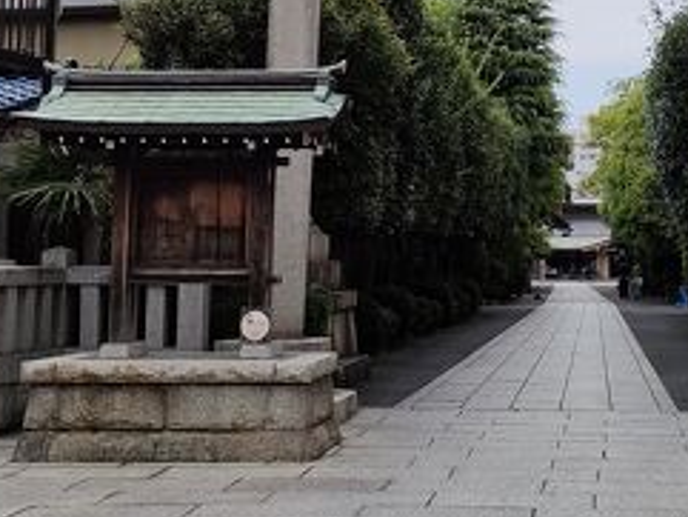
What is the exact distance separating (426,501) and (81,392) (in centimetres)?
355

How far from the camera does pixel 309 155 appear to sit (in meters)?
14.0

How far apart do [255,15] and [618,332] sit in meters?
14.9

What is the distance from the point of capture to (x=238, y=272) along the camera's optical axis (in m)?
12.2

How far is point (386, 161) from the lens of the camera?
1929 cm

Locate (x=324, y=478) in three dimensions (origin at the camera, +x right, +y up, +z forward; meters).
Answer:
(-0.13, -1.73, 10.54)

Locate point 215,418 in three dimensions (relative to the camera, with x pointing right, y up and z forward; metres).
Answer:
(-1.07, -1.35, 11.42)

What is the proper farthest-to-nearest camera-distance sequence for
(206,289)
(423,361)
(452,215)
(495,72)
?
1. (495,72)
2. (452,215)
3. (423,361)
4. (206,289)

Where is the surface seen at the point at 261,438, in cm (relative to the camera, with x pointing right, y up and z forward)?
(-67, -151, 1128)

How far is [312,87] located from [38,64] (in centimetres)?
790

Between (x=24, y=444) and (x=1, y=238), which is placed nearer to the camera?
(x=24, y=444)

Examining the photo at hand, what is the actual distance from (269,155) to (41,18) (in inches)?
345

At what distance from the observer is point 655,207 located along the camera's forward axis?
3812cm

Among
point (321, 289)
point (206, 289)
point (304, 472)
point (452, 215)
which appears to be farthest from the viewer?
point (452, 215)

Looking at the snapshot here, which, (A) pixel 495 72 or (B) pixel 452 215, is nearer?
(B) pixel 452 215

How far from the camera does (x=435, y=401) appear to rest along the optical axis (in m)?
15.8

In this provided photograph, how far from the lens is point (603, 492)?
31.7 ft

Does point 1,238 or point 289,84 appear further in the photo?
point 1,238

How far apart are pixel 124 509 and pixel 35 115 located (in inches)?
157

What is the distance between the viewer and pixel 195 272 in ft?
40.3

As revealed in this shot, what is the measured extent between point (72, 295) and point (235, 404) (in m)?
3.83

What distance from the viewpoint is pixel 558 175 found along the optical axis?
45810 mm

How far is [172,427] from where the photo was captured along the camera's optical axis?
11.5 m
